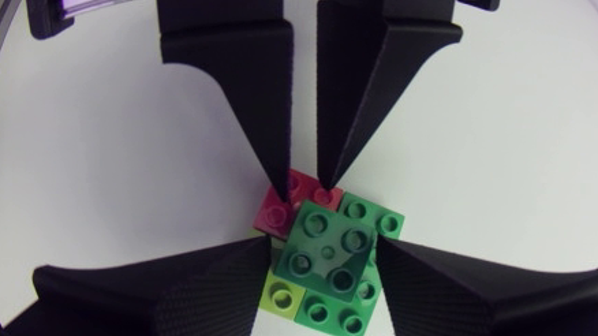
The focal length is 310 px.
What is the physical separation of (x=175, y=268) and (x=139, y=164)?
0.320ft

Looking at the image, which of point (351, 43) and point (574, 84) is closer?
point (351, 43)

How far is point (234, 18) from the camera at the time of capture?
0.212 feet

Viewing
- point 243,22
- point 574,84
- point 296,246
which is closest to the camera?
point 243,22

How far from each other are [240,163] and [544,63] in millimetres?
288

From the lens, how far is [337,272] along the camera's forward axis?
0.442ft

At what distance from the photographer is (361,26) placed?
3.44 inches

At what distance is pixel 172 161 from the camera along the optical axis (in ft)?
0.510

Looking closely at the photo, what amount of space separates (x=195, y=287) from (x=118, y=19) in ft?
0.691

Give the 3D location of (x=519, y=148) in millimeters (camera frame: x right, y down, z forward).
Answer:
(156, -14, 181)

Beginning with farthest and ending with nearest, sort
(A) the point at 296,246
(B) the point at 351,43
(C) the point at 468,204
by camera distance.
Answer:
(C) the point at 468,204 > (A) the point at 296,246 > (B) the point at 351,43

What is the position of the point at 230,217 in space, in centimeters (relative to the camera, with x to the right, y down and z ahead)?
(-3.4, 2.4, 15.0)

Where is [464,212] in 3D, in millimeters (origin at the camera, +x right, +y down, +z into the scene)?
(96, 27, 162)

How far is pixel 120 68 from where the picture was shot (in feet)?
0.559

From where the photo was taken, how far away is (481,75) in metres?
0.198

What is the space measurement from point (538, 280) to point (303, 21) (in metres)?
0.197

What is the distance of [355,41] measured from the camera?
9.2cm

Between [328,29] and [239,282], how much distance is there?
96 mm

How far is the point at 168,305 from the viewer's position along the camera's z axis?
0.182ft

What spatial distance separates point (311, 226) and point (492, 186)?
11.9 cm

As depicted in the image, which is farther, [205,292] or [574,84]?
[574,84]

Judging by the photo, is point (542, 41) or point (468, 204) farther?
point (542, 41)

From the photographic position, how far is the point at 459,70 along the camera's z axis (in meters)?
0.196
